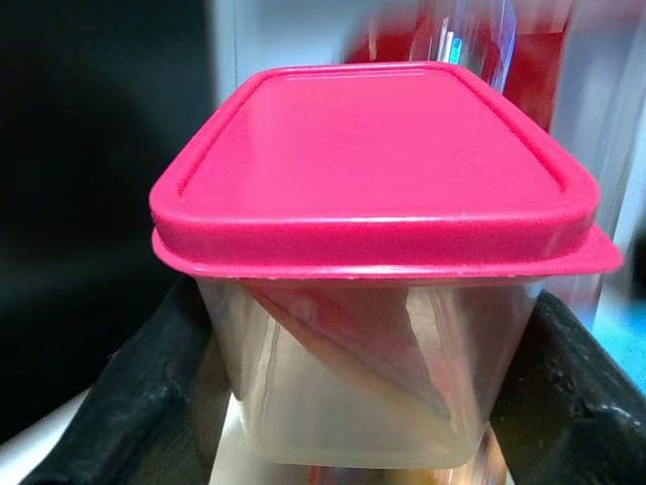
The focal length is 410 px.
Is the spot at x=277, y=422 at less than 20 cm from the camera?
Yes.
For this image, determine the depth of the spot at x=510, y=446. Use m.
Looks like 0.074 m.
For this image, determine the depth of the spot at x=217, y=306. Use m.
I'd estimate 0.065 m.
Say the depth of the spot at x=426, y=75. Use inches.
Estimated at 4.4 in.
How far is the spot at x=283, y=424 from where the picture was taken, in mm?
The camera is 88 mm from the spot at x=283, y=424.
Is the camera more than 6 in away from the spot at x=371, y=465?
No.
